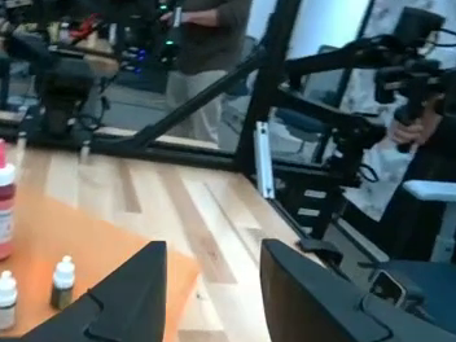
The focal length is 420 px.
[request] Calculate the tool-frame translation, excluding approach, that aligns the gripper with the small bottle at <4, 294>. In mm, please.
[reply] The alignment correction needed for the small bottle at <4, 294> in gripper coordinates is 148 mm left and 136 mm down.
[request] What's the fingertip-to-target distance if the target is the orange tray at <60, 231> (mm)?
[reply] The fingertips are 338 mm from the orange tray at <60, 231>.
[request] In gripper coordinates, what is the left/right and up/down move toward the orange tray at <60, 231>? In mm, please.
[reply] To center the orange tray at <60, 231> on the tool axis, the gripper moves 130 mm left and 129 mm down.
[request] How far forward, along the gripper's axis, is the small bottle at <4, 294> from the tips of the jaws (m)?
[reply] 0.184 m more.
